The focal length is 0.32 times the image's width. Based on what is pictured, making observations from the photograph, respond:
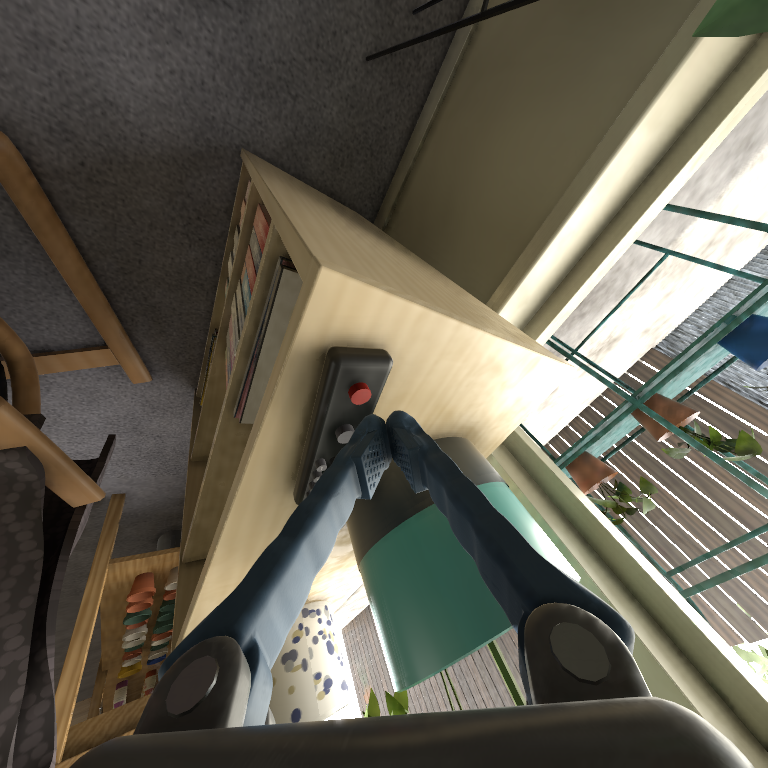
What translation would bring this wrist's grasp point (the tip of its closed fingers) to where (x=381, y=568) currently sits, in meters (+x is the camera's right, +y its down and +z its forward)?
(-0.005, 0.134, 0.078)

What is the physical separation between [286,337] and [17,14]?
2.827ft

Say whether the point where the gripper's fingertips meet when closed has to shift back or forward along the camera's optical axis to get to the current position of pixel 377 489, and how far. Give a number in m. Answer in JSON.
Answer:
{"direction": "forward", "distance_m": 0.110}

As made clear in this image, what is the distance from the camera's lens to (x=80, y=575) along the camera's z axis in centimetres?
146.4

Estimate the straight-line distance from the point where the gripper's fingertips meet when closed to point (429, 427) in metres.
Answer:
0.129

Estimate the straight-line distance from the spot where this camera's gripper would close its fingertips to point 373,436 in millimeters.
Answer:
27

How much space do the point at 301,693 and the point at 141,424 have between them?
1041 millimetres

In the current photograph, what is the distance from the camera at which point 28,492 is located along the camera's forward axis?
47.8 cm

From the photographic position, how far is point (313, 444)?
0.688ft

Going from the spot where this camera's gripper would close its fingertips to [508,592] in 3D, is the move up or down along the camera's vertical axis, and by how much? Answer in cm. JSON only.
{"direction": "down", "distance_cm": 2.3}

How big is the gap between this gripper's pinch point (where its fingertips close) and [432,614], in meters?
0.150

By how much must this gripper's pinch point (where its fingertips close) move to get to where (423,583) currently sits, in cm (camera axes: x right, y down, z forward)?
(2.8, 12.7, 4.9)

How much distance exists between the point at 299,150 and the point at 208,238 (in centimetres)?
33.4

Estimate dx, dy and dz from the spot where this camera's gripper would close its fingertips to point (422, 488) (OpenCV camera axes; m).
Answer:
(0.016, 0.020, -0.036)

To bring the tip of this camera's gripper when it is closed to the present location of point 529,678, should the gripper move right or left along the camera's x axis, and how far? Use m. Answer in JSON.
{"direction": "right", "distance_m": 0.024}

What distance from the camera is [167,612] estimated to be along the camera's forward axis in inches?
52.67

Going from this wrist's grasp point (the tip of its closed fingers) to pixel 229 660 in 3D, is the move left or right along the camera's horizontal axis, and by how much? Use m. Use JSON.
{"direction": "left", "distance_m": 0.036}

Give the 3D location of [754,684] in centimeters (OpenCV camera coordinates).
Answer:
(38.0, 30.8, 28.7)

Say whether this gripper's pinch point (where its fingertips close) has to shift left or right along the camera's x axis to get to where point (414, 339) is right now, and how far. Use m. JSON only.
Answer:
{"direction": "right", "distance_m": 0.019}

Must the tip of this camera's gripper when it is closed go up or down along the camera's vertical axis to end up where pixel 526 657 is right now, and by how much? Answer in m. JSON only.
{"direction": "down", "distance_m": 0.021}
